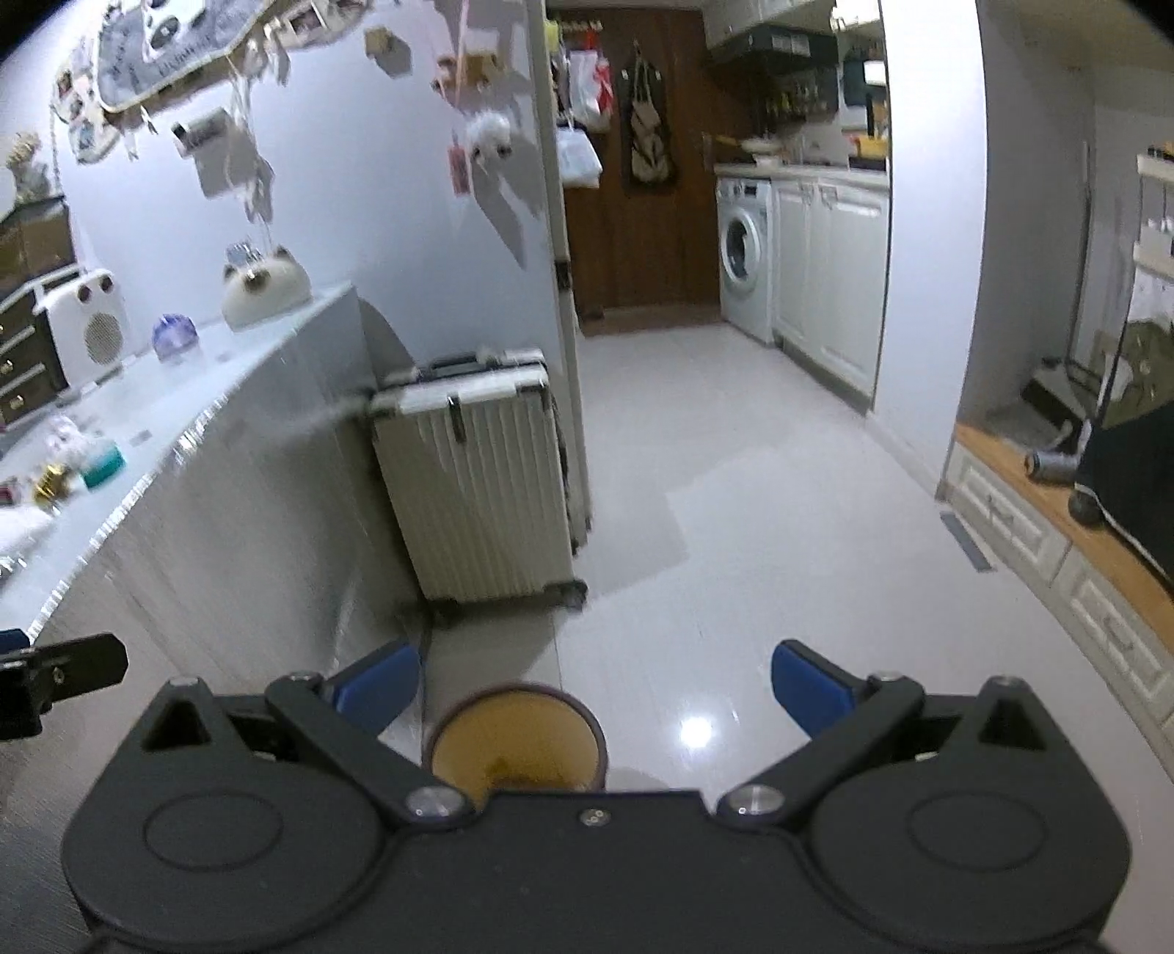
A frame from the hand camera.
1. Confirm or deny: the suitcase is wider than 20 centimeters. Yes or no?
Yes
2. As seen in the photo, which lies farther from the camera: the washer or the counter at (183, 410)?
The washer
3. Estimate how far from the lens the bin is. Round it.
78 centimeters
